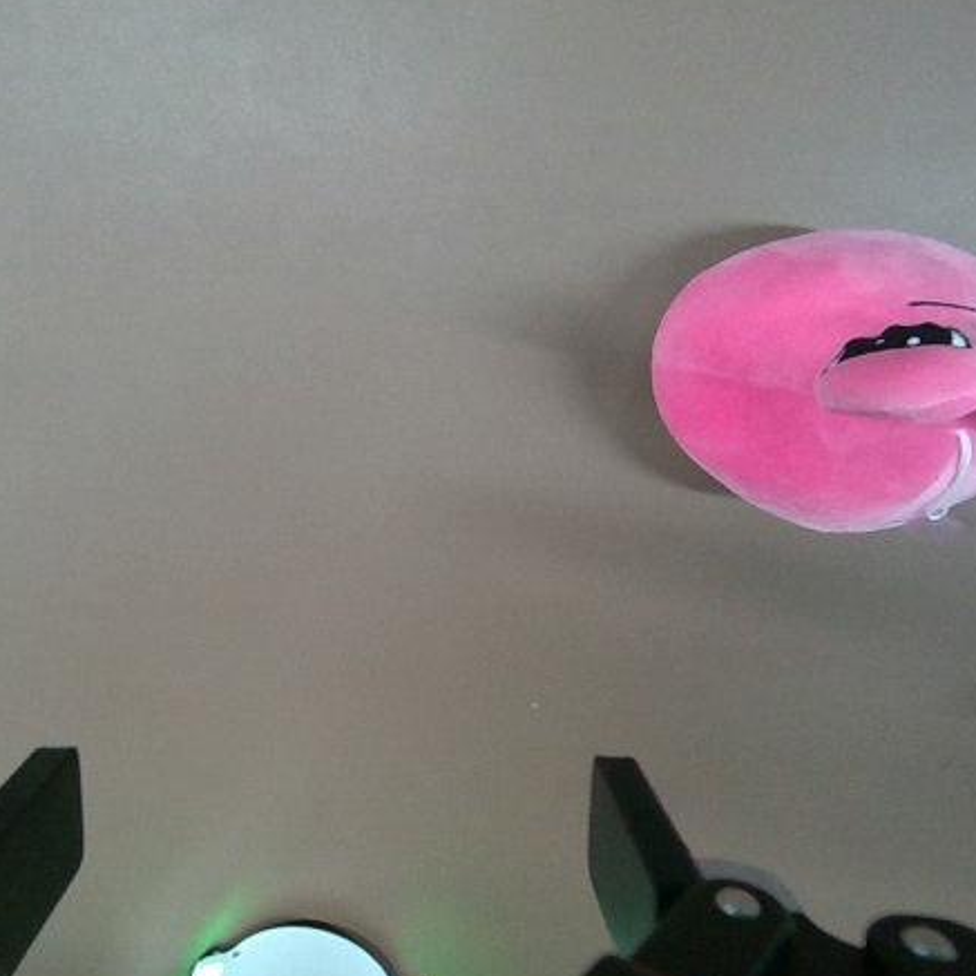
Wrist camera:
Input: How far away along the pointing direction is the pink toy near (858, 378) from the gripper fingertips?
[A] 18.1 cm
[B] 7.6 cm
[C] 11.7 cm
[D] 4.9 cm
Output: A
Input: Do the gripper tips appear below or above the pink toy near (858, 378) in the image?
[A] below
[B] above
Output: A
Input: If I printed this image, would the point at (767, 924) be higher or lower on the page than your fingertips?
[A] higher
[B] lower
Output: B
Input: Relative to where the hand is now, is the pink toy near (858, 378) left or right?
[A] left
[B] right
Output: B
